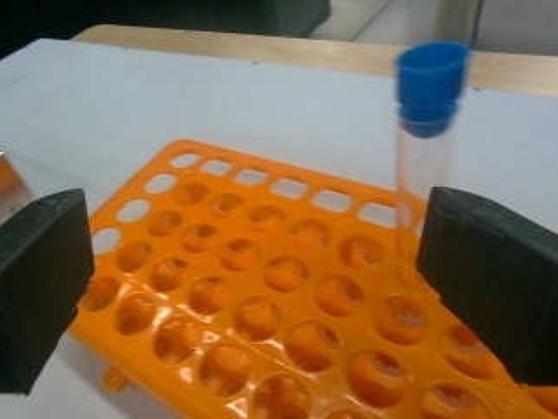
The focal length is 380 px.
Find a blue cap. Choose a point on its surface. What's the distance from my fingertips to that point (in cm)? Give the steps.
Where the fingertips would meet: pixel (257, 231), depth ≈ 11.2 cm
Blue cap: pixel (433, 65), depth ≈ 9.5 cm
Ahead = object depth − fingertip depth = 9.5 − 11.2 = -1.7 cm
Right of the fingertips ≈ 4.3 cm
Down from the fingertips ≈ -4.3 cm
Distance = √(ahead² + right² + down²) = √((-1.7)² + 4.3² + (-4.3)²) = 6.3 cm
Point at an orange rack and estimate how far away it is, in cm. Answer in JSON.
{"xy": [250, 311], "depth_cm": 14.5}
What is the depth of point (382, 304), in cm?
13.5
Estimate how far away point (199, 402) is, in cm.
12.5
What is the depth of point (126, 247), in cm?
18.1
